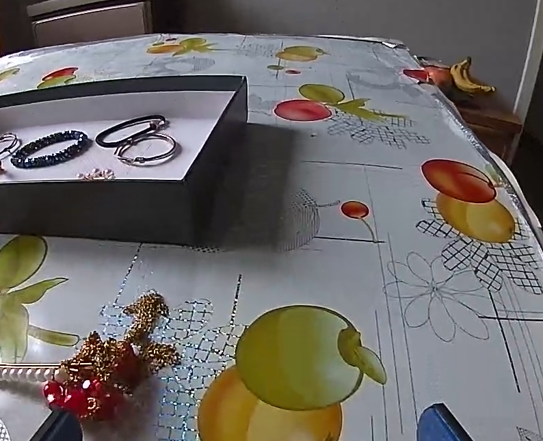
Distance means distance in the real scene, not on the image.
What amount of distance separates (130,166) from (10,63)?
576 mm

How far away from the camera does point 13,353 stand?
0.165 m

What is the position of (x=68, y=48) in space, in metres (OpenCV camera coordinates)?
(-0.347, -0.321, 0.644)

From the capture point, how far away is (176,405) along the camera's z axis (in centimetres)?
14.9

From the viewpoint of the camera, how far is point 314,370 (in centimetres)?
16.4

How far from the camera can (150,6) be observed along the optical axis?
1.078 metres

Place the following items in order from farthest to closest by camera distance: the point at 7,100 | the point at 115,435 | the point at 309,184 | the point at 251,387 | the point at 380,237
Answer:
1. the point at 7,100
2. the point at 309,184
3. the point at 380,237
4. the point at 251,387
5. the point at 115,435

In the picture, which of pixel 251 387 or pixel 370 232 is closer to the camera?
pixel 251 387

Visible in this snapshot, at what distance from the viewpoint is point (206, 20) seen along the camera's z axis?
1386 mm

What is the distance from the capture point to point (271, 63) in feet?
1.656

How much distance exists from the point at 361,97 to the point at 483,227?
21.6cm

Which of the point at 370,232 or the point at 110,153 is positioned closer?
the point at 370,232

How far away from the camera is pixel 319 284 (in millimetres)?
204

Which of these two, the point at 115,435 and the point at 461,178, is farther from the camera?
the point at 461,178

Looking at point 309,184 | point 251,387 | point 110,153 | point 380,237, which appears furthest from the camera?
point 110,153

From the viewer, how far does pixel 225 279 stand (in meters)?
0.205

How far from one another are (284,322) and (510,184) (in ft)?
0.710

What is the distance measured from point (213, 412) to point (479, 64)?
5.265 feet

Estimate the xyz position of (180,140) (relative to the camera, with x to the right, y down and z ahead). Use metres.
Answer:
(-0.069, -0.064, 0.321)

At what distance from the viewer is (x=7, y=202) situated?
218 millimetres

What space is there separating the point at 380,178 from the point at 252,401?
0.184m

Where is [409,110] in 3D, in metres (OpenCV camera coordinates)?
(0.137, -0.113, 0.395)

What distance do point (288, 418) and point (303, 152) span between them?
0.206m
